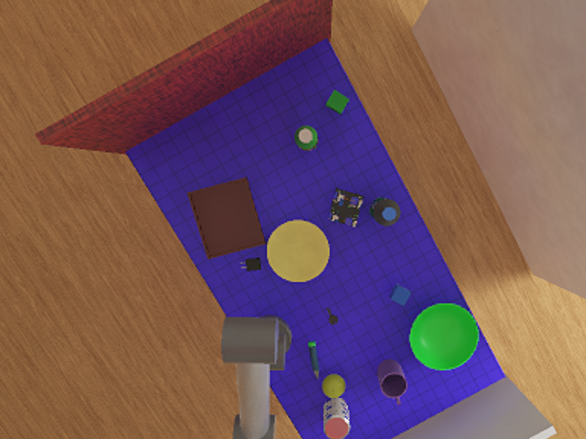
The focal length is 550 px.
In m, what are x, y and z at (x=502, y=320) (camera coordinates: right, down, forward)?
(0.822, 0.397, 2.067)

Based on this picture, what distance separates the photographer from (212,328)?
2133 millimetres

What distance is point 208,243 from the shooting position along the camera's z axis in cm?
143.3

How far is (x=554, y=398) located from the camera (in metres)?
2.077

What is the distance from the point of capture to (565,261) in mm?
1623

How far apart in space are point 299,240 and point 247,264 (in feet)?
0.474

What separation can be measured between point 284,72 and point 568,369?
1.618m

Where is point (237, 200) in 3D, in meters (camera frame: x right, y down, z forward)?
(-0.137, -0.045, 1.421)

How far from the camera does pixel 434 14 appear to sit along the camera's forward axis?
169.3 centimetres

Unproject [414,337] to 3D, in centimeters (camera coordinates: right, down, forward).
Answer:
(31.5, 30.8, 139.4)

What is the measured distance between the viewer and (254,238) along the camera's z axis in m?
1.425

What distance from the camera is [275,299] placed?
4.715ft

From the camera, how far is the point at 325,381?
140.2cm

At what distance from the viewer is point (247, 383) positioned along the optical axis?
1105 millimetres

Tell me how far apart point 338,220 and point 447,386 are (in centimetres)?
54.5
